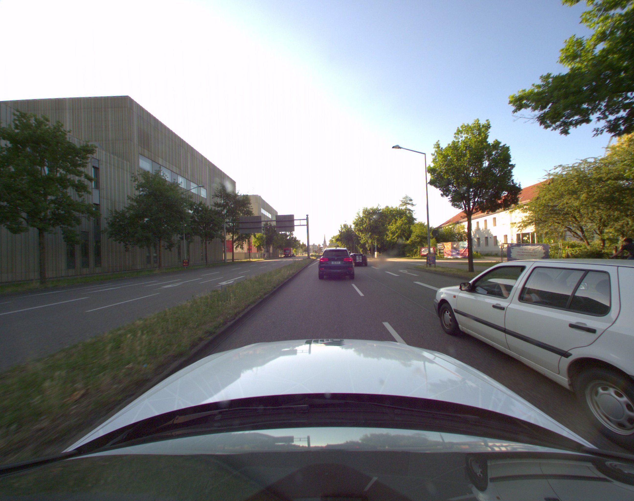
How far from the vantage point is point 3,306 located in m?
8.64

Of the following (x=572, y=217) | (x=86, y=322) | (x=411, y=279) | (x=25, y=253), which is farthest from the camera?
(x=25, y=253)

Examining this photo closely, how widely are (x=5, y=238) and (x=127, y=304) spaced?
2078 centimetres

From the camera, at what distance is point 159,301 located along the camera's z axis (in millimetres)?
7710

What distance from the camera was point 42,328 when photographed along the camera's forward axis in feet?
16.9

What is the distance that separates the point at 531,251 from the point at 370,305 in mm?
19635

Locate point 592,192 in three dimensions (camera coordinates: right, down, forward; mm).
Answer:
(15910, -3294, 13948)

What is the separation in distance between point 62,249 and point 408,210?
67.7 meters

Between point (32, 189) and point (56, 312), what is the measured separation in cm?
1206

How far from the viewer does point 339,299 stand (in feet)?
24.4

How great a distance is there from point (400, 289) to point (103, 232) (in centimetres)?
2683

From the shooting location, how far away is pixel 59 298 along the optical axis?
982 cm

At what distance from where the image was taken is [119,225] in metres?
23.6

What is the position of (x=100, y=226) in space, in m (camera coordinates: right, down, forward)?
(-23.86, -2.46, 25.65)

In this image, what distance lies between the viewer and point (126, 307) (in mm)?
6999

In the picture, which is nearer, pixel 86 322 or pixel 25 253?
pixel 86 322

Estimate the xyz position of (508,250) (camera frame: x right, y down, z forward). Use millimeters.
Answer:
(15875, 93, 20114)

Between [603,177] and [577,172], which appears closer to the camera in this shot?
[603,177]

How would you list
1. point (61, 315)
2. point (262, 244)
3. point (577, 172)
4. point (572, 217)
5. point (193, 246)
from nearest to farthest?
point (61, 315) → point (577, 172) → point (572, 217) → point (193, 246) → point (262, 244)

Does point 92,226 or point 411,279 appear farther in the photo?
point 92,226

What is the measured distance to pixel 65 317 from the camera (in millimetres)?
6225

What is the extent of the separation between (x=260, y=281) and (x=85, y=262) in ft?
83.8

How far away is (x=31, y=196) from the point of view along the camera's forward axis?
12866 millimetres
